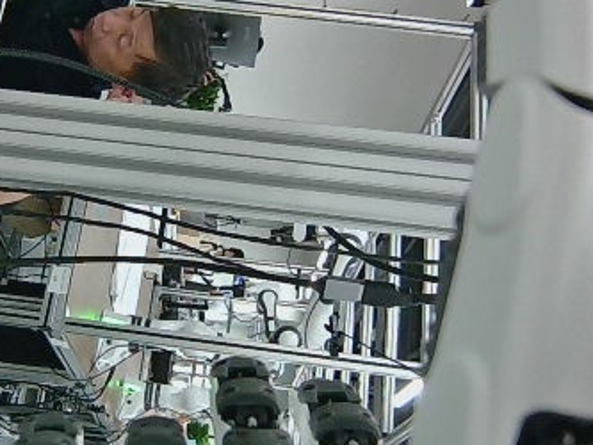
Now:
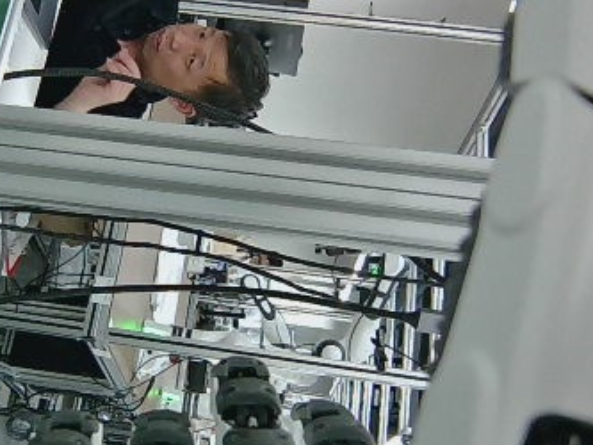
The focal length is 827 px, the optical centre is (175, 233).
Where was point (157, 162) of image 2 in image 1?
[73, 137]
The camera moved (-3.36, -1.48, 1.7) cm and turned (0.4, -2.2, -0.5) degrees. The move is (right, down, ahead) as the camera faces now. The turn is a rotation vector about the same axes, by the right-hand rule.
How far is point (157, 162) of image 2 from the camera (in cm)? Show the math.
Match in image 1: (73, 137)
Lens distortion: small
Without the rotation = (73, 137) rotated by (-0.4, 2.2, 0.5) degrees = (106, 142)
Parallax in x = 106 - 157 = -51 px
Pixels from centre = 106 - 175 = -69 px
Depth = (focal length * move right - pixels from centre * move ahead) / parallax = (827 * (-3.36) - (-69) * 1.7) / (-51) = (-2778.72 - (-117.3)) / (-51) = -2661.42 / (-51) = 52.2 cm
